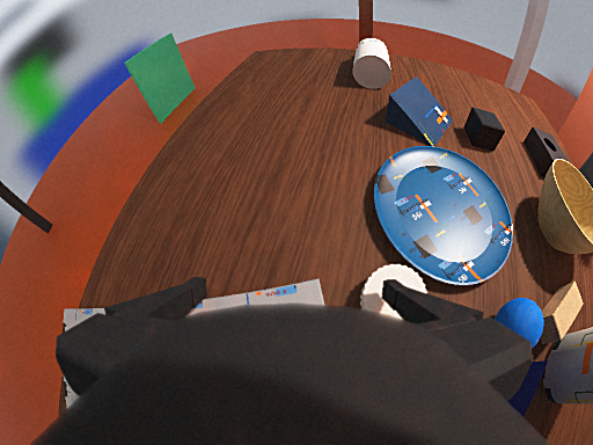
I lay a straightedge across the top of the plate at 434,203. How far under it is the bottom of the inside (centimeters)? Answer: Roughly 0.8 centimeters
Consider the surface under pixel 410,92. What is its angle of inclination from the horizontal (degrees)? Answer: Roughly 31°
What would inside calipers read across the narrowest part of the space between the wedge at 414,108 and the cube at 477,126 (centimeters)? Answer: Roughly 1.7 centimeters
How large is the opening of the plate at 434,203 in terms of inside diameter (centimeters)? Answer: Roughly 13.8 centimeters
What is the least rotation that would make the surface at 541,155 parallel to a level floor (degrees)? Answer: Roughly 89°
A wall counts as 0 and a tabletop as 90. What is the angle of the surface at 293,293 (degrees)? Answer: Roughly 90°
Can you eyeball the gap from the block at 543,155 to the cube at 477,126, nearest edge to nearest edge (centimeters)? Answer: Roughly 8.4 centimeters
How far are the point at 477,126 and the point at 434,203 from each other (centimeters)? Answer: Roughly 12.6 centimeters
